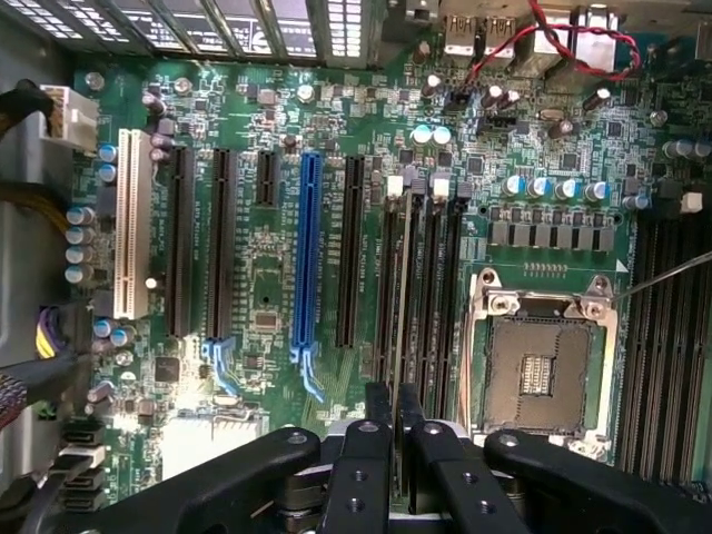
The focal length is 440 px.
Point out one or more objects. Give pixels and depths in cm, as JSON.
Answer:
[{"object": "green motherboard", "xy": [268, 238], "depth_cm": 21.0}, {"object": "silver processor socket", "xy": [542, 361], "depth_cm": 21.5}]

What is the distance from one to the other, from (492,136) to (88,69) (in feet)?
0.634

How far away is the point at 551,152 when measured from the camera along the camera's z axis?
8.24 inches

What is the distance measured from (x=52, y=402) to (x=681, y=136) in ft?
1.028

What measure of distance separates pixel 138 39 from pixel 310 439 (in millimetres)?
186

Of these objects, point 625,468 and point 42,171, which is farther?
point 625,468

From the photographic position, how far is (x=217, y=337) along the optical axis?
0.662 feet

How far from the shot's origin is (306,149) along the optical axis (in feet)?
0.682

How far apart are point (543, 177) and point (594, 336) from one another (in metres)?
0.083

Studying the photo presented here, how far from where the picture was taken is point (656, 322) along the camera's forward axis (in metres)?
0.211

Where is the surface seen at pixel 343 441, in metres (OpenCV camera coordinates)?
(-0.003, 0.043, 0.111)

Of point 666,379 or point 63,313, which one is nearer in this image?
point 63,313

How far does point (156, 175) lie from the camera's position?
0.206m

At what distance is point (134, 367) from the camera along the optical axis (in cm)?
21.3

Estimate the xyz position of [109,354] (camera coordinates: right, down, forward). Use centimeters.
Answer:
(-12.0, 4.0, 21.2)

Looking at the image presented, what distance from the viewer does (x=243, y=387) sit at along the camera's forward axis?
0.215m

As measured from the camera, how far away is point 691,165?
211 millimetres
